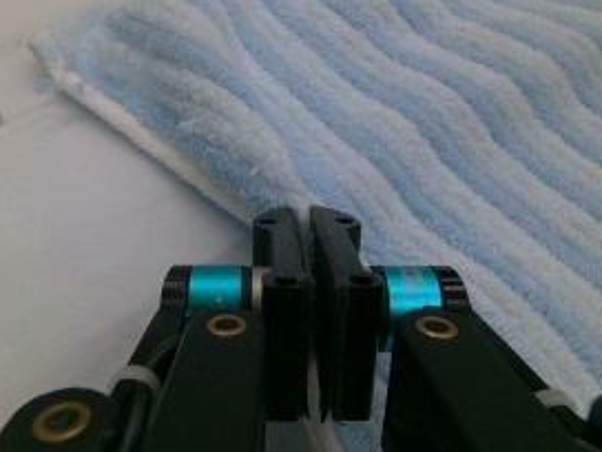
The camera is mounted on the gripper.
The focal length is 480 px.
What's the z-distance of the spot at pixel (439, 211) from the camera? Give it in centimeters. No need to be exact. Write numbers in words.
Eleven centimetres.
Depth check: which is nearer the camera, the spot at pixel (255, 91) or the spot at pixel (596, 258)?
The spot at pixel (596, 258).
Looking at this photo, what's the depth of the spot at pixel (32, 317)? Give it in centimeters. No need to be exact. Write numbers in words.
Ten centimetres.
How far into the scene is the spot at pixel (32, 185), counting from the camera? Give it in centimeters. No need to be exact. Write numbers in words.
Twelve centimetres.
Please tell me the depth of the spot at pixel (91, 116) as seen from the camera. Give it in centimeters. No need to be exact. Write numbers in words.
Thirteen centimetres.
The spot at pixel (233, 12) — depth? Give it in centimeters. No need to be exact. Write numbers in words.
Sixteen centimetres.
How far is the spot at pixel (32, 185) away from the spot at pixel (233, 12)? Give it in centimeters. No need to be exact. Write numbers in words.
Nine centimetres.
